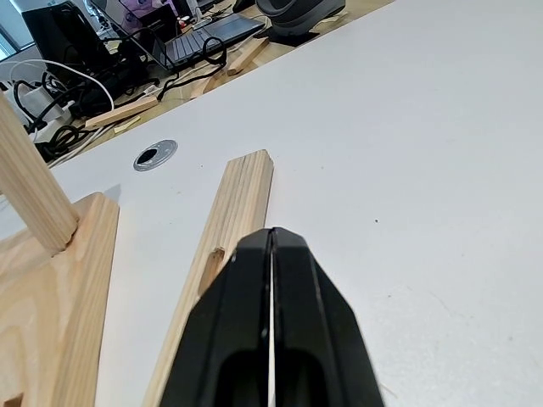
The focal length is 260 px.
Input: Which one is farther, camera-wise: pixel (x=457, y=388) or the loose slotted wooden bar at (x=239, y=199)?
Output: The loose slotted wooden bar at (x=239, y=199).
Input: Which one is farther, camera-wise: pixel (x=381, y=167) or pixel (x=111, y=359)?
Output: Pixel (x=381, y=167).
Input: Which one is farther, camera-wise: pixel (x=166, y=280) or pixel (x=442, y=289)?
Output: Pixel (x=166, y=280).
